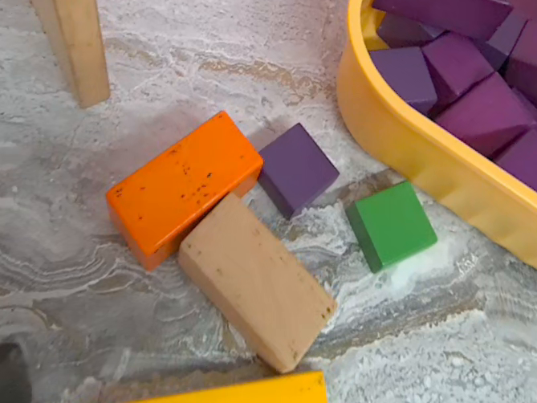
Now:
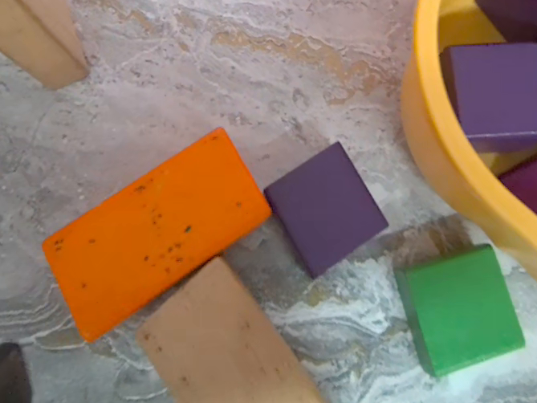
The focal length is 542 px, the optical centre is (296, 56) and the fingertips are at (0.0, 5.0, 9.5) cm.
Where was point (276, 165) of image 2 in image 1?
[259, 142]
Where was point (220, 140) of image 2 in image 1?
[223, 118]
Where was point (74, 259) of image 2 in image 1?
[131, 201]
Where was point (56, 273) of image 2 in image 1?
[118, 215]
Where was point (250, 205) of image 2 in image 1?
[250, 157]
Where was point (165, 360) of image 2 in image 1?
[205, 260]
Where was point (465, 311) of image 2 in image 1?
[398, 222]
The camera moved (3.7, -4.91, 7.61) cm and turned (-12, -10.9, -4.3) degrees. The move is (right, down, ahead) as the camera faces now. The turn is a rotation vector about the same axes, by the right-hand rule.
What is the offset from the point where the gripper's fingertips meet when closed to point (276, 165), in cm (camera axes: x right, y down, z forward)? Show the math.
Match in image 1: (259, 142)
Lens distortion: small
With the camera's turn undone = (259, 142) rotated by (12, 10.9, 4.3) degrees = (361, 29)
Parallax in y = 29 − 165 = -136 px
Pixels from centre = 29 − 56 = -27 px
Depth = (focal length × move down − pixels from centre × move ahead) / parallax = (542 × (-4.91) − (-27) × 7.61) / (-136) = (-2661.22 − (-205.47)) / (-136) = -2455.75 / (-136) = 18.1 cm
Right of the camera ≈ -0.7 cm
Down from the camera ≈ 3.4 cm
Offset = (right, down, depth) − fingertips = (-0.7, 3.4, 18.1) − (0.0, 5.0, 9.5) = (-0.7, -1.6, 8.6) cm
If I closed now, would that point be between the fingertips? no
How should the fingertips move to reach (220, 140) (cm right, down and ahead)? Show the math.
Match in image 1: (223, 118)
Lens distortion: small
With the camera's turn undone = (223, 118) rotated by (12, 10.9, 4.3) degrees = (327, 2)
Parallax in y = 2 − 140 = -138 px
Pixels from centre = 2 − 56 = -54 px
Depth = (focal length × move down − pixels from centre × move ahead) / parallax = (542 × (-4.91) − (-54) × 7.61) / (-138) = (-2661.22 − (-410.94)) / (-138) = -2250.28 / (-138) = 16.3 cm
Right of the camera = (x − centre x) × depth / focal length = (220 − 296) × 16.3 / 542 = -2.3 cm
Down from the camera = (y − centre y) × depth / focal length = (140 − 56) × 16.3 / 542 = 2.5 cm
Offset = (right, down, depth) − fingertips = (-2.3, 2.5, 16.3) − (0.0, 5.0, 9.5) = (-2.3, -2.5, 6.8) cm
If I closed now, would that point be between the fingertips? no
